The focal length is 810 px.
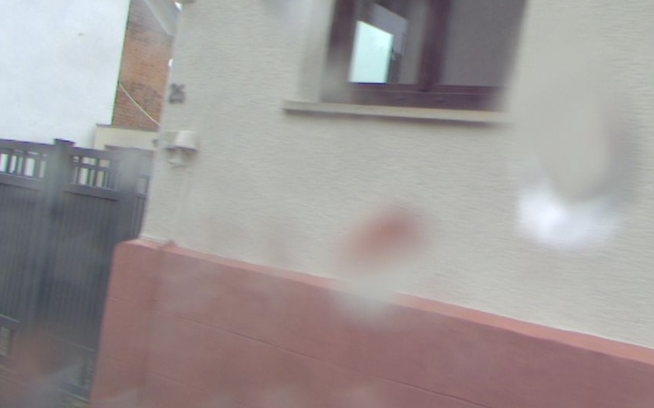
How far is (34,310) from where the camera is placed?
6.31m

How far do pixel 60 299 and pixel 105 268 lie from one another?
54 centimetres

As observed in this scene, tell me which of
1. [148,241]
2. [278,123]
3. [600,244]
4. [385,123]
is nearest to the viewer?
[600,244]

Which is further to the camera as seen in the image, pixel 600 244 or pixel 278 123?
pixel 278 123

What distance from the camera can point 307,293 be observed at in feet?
14.4

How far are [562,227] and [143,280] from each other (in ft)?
9.47

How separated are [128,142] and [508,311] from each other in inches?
571

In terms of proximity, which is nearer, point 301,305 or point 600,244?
point 600,244

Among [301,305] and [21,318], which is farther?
[21,318]

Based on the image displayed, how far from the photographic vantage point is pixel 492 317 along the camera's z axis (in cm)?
369

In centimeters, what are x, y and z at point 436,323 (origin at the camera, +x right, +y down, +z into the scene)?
(51, 54, 379)

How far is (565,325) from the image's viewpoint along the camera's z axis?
11.3ft

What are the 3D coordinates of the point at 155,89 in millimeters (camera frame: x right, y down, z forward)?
(-4043, -2688, 21365)

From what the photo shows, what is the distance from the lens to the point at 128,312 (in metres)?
5.49

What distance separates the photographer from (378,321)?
4.03m

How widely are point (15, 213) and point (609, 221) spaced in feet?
15.8

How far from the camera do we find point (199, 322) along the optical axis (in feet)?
16.3

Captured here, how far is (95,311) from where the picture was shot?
5851 mm

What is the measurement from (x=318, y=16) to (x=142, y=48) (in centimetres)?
1685

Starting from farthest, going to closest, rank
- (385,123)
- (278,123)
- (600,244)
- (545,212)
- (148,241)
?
(148,241)
(278,123)
(385,123)
(545,212)
(600,244)

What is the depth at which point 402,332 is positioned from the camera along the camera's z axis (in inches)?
153

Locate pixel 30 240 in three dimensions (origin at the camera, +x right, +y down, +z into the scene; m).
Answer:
(-2.10, 0.27, 6.52)

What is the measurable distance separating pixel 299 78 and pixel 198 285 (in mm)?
1319
